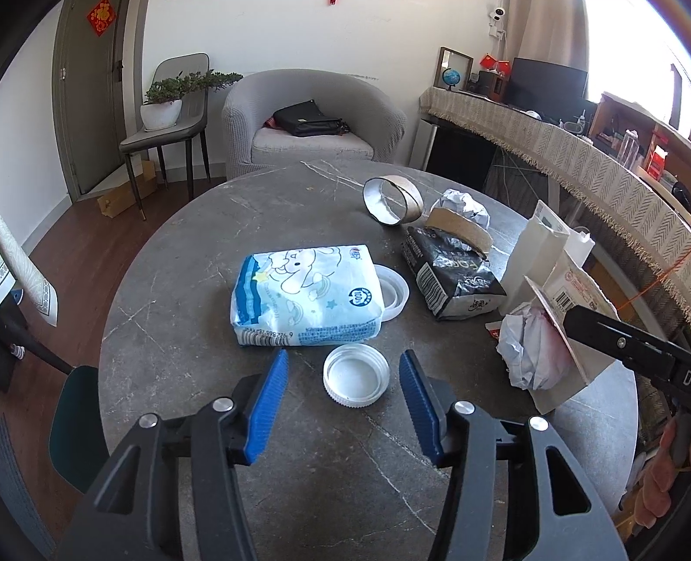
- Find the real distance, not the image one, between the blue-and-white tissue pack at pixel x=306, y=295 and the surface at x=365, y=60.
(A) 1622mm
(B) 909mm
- A
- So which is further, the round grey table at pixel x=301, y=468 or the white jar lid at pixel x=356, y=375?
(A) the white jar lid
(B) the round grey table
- A
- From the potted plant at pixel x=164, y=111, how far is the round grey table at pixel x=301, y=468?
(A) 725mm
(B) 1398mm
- B
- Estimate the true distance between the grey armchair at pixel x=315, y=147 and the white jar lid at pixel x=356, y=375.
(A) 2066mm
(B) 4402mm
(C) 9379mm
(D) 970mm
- D
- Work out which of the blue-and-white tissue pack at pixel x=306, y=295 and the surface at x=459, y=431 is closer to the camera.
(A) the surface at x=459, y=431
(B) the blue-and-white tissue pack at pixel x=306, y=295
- A
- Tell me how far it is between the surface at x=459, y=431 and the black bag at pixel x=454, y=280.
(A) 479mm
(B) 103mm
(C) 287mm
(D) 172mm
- B
